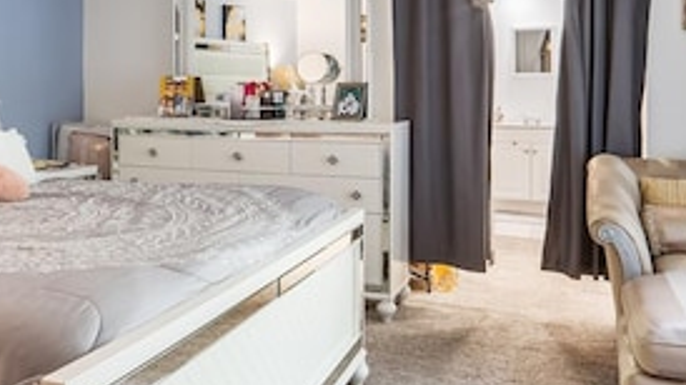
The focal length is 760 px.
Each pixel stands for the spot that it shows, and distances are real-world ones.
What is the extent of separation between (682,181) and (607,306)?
37.7 inches

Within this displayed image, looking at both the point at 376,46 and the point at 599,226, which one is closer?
the point at 599,226

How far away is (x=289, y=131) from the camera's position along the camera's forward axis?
3.96 m

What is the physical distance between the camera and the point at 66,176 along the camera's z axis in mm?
3392

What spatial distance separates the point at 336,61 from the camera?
14.7ft

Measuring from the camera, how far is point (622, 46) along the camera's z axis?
392 cm

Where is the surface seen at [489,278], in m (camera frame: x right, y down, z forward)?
(0.81, 0.49, 4.93)

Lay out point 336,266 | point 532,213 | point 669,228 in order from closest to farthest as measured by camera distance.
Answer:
1. point 336,266
2. point 669,228
3. point 532,213

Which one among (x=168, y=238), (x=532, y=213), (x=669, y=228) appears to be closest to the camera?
(x=168, y=238)

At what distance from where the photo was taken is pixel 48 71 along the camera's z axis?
14.7ft

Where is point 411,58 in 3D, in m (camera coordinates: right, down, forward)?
(0.35, -0.73, 4.27)

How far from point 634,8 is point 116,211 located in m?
2.73

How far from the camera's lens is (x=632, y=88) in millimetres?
3958

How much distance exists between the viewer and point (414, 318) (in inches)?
158

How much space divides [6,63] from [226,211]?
2389 millimetres

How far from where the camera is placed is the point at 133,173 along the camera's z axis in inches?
164

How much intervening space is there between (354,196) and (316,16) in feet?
3.94

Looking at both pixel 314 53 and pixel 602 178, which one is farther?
pixel 314 53

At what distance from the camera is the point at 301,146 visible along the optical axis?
3930 mm

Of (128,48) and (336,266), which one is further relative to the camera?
(128,48)

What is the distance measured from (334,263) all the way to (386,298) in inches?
55.3

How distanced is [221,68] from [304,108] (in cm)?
59

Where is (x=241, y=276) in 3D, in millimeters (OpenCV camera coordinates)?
(-246, 198, 1838)
